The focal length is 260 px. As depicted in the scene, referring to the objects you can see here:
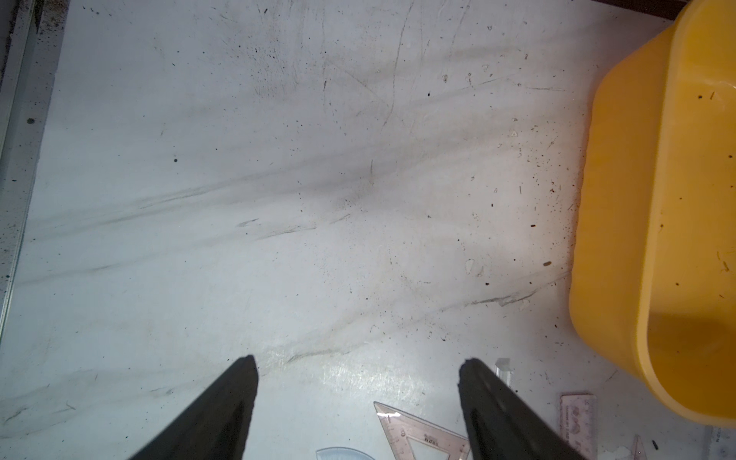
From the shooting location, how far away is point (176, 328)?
204 mm

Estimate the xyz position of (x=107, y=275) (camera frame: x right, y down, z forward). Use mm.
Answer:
(-199, 36, 201)

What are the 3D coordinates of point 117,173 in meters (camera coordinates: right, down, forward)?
(-0.190, -0.039, 0.200)

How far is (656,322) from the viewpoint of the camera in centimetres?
21.0

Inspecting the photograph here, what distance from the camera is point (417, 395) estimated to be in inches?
8.29

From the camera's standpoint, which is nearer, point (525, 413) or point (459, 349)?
point (525, 413)

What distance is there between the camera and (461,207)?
21.0 centimetres

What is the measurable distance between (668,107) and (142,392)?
0.396m

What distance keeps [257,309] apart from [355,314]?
0.256 ft

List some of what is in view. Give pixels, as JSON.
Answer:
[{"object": "box", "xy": [657, 239]}]

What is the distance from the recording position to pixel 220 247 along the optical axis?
0.668 ft

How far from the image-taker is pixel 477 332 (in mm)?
212

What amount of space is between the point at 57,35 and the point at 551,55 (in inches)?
15.31

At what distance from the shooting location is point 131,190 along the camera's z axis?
0.201 metres

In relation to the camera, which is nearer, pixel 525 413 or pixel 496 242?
pixel 525 413

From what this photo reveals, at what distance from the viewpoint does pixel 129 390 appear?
203mm

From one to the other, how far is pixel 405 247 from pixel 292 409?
0.498 feet
